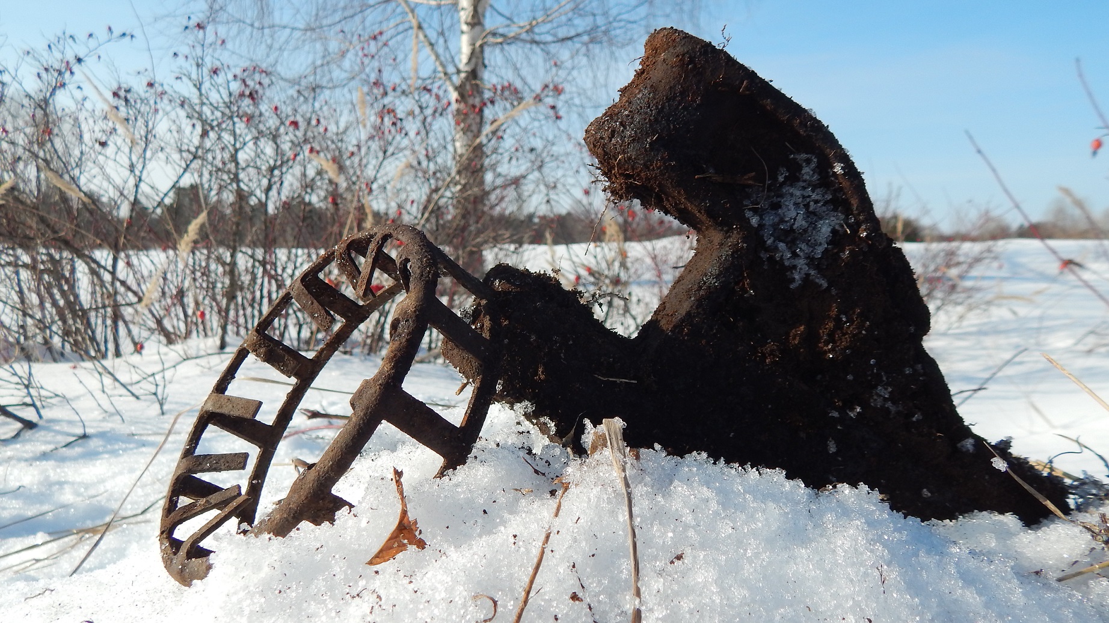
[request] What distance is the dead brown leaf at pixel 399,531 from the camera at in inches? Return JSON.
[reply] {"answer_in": 11.1}
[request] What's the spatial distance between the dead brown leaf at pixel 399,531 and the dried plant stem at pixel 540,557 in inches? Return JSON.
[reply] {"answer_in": 2.3}
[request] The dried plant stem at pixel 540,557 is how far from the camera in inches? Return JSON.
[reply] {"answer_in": 10.0}
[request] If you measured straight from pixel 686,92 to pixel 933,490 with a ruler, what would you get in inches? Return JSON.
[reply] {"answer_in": 8.3}
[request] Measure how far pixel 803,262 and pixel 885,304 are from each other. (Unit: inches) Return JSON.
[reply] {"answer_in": 1.6}
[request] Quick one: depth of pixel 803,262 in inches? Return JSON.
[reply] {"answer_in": 14.1}
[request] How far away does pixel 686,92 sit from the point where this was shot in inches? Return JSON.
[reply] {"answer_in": 13.6}
